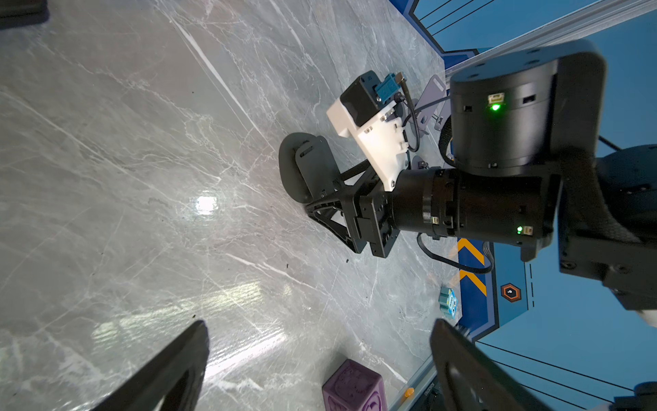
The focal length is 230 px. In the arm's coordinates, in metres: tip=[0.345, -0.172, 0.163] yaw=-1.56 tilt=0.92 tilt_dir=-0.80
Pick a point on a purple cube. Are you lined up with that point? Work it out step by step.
Purple cube: at (352, 390)
Going straight down, the gripper lands at: (204, 279)
Error right in the image ≈ 0.161 m
Error up in the image ≈ -0.137 m
Image right, in the arm's axes = (cos(yaw), sin(yaw)) = (cos(-1.56), sin(-1.56)) = (0.011, -1.000)
Image up, in the arm's axes = (-sin(yaw), cos(yaw)) = (1.000, 0.011)
Move = error right × image right + error up × image up = 0.161 × (0.011, -1.000) + (-0.137) × (1.000, 0.011) = (-0.135, -0.163) m
Goal = tip + move = (0.345, -0.172) + (-0.135, -0.163) = (0.210, -0.335) m
Distance to move = √((-0.135)² + (-0.163)²) = 0.212 m
Lined up (within 0.02 m)? 0.212 ≥ 0.02, so no
